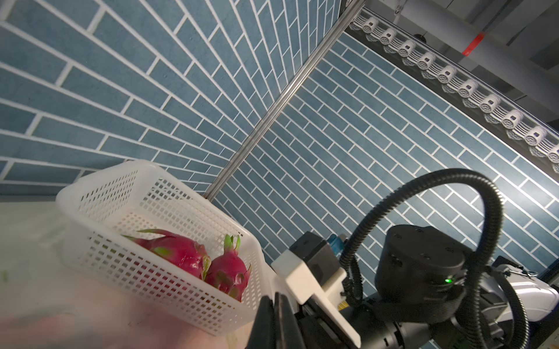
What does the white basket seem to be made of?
Plastic

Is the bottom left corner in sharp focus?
No, the bottom left corner looks blurry.

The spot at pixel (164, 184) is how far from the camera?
46.0 cm

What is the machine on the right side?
It is a robot arm with a thick black ribbed cable.

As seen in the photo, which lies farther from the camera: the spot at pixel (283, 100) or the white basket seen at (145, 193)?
the spot at pixel (283, 100)

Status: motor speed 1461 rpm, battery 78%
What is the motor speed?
1461 rpm

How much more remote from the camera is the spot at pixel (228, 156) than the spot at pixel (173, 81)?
38.5 cm

